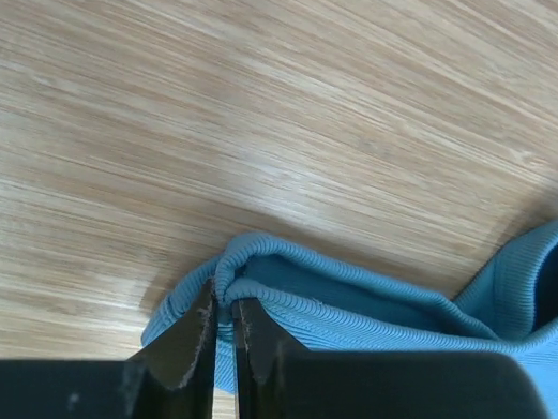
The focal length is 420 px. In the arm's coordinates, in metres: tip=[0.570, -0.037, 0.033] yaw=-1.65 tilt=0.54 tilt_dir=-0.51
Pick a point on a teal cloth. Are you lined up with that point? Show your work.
Teal cloth: pixel (517, 312)
Going straight down, the gripper lands at: (219, 270)
Gap right in the picture: about 0.131 m
Gap up in the picture: about -0.027 m
Picture right, in the arm's axes = (cos(yaw), sin(yaw)) = (cos(-1.65), sin(-1.65)) = (-0.079, -0.997)
Picture up, in the arm's axes = (-sin(yaw), cos(yaw)) = (0.997, -0.079)
Move = gap right * picture right + gap up * picture up = 0.131 * (-0.079, -0.997) + (-0.027) * (0.997, -0.079) = (-0.037, -0.128) m
New position = tip + move = (0.570, -0.037) + (-0.037, -0.128) = (0.533, -0.165) m
Length of the move = sqrt((-0.037)^2 + (-0.128)^2) = 0.133 m
Lined up (within 0.02 m)? 0.133 >= 0.02, so no
